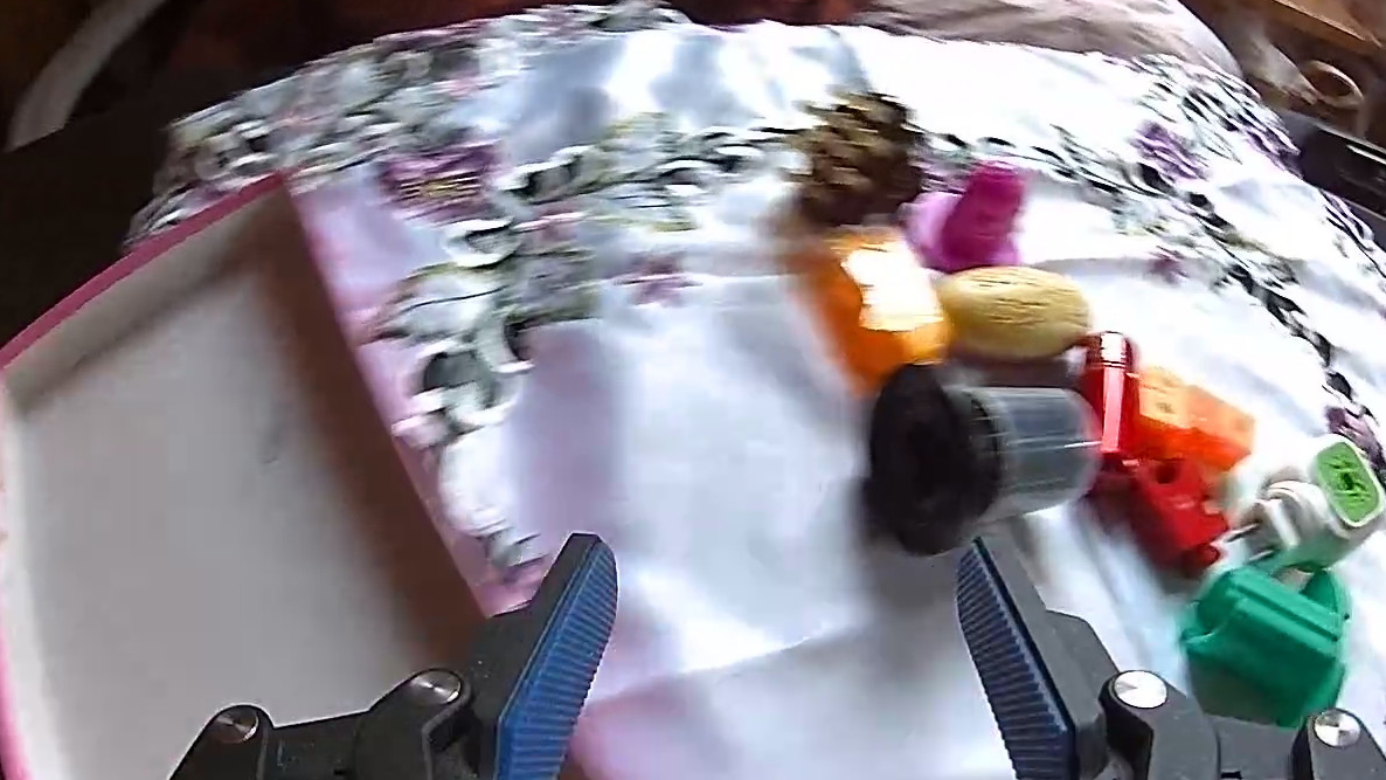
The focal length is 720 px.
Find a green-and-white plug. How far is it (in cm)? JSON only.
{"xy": [1318, 498], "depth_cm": 21.9}
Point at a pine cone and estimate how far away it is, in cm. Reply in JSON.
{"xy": [859, 157], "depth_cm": 28.8}
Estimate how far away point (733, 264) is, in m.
0.288
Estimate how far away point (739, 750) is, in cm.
17.6
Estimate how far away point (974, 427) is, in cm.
19.7
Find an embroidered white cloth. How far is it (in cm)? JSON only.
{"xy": [757, 592], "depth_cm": 20.7}
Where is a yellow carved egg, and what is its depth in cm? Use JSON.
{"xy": [1014, 309], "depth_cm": 27.0}
